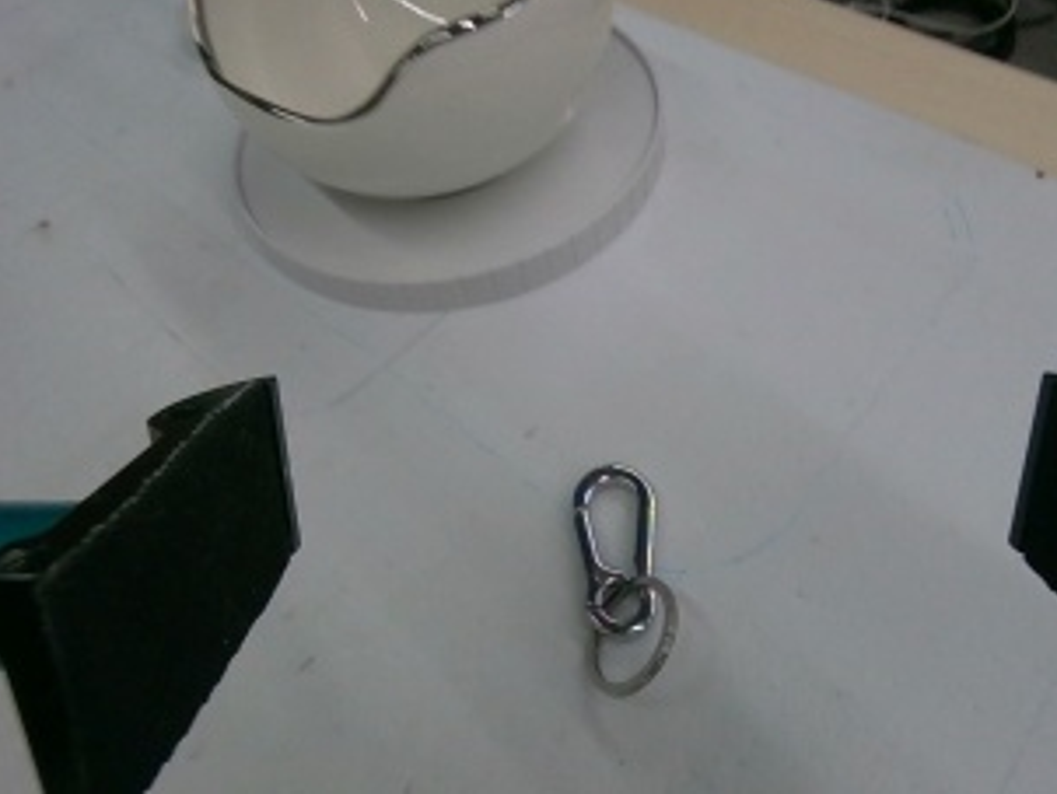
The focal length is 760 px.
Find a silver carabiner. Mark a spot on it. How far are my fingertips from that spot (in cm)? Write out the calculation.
Where the fingertips would meet: pixel (629, 417), depth: about 11.2 cm
Silver carabiner: pixel (610, 578), depth: about 20.2 cm
Forward = object depth - fingertip depth = 20.2 - 11.2 = 9.0 cm
Right of the fingertips: about 0.2 cm
Down from the fingertips: about 4.8 cm
Distance = sqrt(forward^2 + right^2 + down^2) = sqrt(9.0^2 + 0.2^2 + 4.8^2) = 10.2 cm
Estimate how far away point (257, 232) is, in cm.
27.1
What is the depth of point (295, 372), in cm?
25.2
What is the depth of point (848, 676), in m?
0.18
